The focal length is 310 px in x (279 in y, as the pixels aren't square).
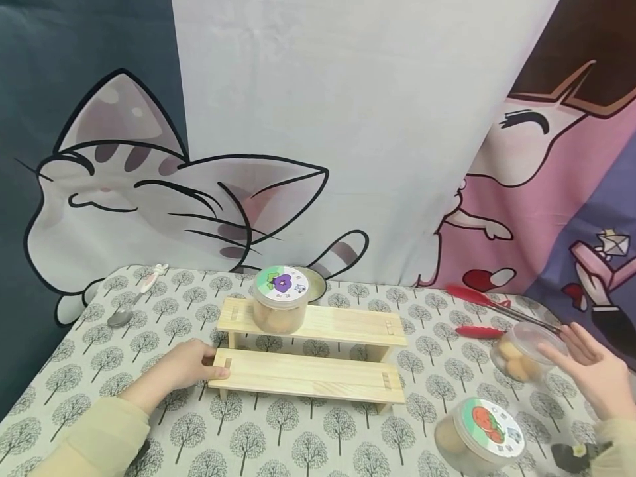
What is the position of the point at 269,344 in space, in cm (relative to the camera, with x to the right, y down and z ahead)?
(-9.3, 22.2, 57.5)

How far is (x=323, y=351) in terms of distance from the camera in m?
0.58

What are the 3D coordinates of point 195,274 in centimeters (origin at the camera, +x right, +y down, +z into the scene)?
(-28.5, 9.4, 69.3)

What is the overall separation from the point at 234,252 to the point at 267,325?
262 mm

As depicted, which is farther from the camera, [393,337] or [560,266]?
[560,266]

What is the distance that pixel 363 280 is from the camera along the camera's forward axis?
0.75 metres

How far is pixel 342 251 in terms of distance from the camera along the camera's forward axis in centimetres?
69.6

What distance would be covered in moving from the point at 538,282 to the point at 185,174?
811mm

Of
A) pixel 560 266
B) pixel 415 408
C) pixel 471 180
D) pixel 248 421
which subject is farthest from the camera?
pixel 560 266

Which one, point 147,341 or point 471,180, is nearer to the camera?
point 147,341

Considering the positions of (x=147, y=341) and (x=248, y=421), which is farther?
(x=147, y=341)

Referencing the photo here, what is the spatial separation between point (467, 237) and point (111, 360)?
0.74m

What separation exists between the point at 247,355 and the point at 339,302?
26.4 centimetres

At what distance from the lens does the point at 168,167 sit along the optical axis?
0.54 m

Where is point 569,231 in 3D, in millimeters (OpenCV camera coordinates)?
(486, -15, 661)

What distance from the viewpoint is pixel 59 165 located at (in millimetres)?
481

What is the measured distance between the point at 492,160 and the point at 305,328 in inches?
17.91

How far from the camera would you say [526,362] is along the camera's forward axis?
2.031ft

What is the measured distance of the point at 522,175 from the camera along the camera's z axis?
0.59 meters

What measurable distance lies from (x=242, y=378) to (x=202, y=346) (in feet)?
0.27

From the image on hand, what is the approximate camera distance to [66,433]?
11.58 inches

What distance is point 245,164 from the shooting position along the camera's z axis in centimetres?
54.0

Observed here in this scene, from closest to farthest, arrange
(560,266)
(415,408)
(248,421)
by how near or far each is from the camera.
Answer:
(248,421) → (415,408) → (560,266)
